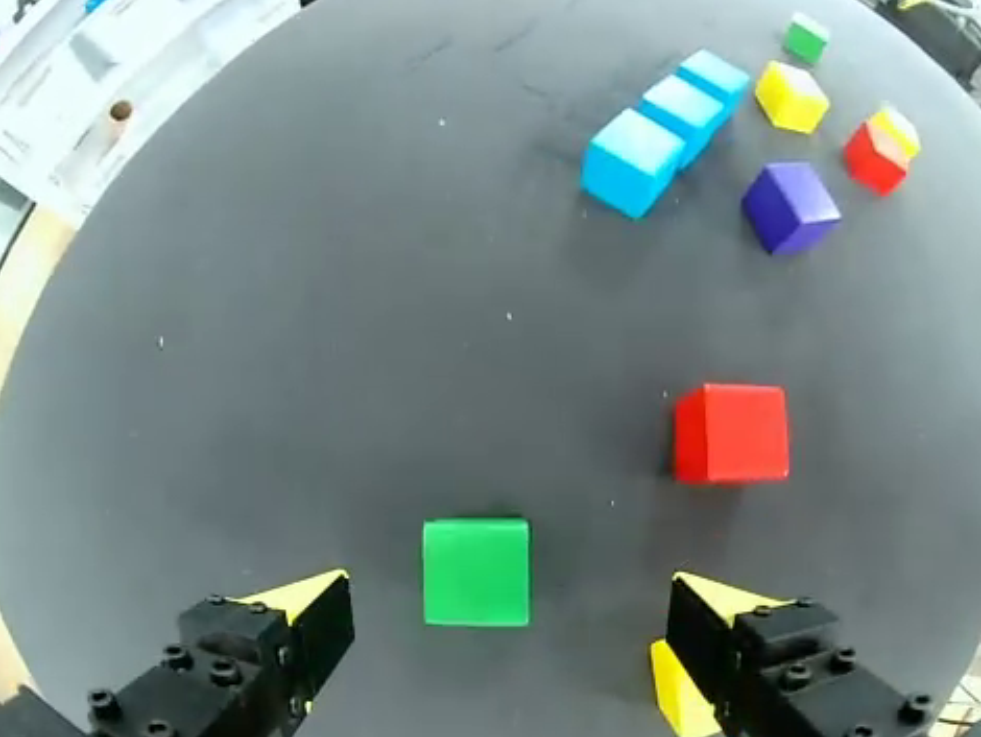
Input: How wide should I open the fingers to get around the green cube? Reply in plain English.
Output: The width across the green cube works out to 3.1 centimetres.
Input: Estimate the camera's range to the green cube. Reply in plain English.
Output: In this image, the depth of the green cube is roughly 11.9 centimetres.
